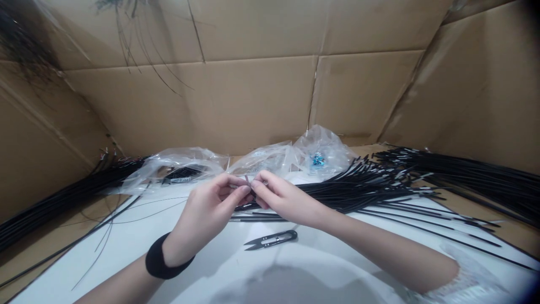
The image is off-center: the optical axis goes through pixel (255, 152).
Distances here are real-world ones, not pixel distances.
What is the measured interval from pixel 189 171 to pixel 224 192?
0.359 m

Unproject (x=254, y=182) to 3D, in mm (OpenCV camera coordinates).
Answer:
(-2, 58, 191)

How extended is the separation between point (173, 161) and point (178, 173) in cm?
14.8

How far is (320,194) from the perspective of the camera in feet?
1.148

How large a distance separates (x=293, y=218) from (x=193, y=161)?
32.4cm

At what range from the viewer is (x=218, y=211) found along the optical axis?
151 mm

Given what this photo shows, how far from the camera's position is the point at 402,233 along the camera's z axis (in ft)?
0.842

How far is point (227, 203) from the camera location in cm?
16.2

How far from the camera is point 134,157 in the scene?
61.5 centimetres

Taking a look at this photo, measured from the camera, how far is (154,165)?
0.352m

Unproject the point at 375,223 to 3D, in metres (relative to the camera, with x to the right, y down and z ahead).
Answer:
(0.251, 0.199, 0.279)

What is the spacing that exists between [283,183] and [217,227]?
3.92 inches

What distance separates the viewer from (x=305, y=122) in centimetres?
55.2

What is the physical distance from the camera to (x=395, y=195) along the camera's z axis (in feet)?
1.120

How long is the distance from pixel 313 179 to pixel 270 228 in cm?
23.3

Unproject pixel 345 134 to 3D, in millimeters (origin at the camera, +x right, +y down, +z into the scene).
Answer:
(404, -102, 599)

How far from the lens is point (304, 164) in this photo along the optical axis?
458 mm
